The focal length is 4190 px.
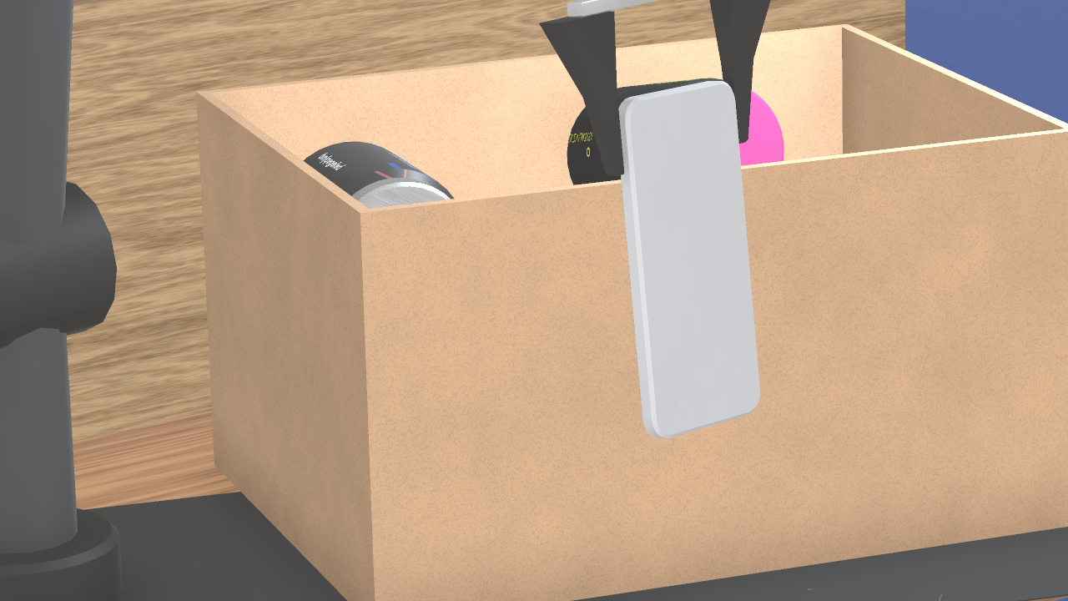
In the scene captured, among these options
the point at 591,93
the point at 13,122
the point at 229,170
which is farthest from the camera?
the point at 229,170

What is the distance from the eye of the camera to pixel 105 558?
2.173 metres

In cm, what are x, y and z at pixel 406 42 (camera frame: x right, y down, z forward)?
(-8.4, -17.1, 276.7)

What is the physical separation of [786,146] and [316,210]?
0.422 m

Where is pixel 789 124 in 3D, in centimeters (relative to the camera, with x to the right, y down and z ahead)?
(15.1, -10.4, 248.0)

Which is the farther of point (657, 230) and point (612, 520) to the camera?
point (612, 520)

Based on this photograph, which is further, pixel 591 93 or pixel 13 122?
pixel 13 122

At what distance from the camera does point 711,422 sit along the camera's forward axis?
176.5 centimetres

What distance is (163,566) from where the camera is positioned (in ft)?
7.366

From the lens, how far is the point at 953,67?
735.1 cm

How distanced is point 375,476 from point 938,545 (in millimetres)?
324

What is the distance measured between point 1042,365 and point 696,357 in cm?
52.4

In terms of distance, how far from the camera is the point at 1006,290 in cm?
222.1

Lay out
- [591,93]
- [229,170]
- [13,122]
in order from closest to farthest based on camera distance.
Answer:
[591,93]
[13,122]
[229,170]

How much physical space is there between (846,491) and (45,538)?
42.1 cm

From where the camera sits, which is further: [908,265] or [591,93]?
[908,265]

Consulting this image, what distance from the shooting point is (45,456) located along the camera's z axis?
2.157 m

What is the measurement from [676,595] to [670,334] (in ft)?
1.501

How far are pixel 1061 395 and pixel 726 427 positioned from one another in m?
0.195

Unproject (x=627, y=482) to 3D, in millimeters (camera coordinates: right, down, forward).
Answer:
(48, 94, 2171)

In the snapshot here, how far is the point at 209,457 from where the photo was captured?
2429mm

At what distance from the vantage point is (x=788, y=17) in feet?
9.689

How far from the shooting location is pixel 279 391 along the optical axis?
2.262 m
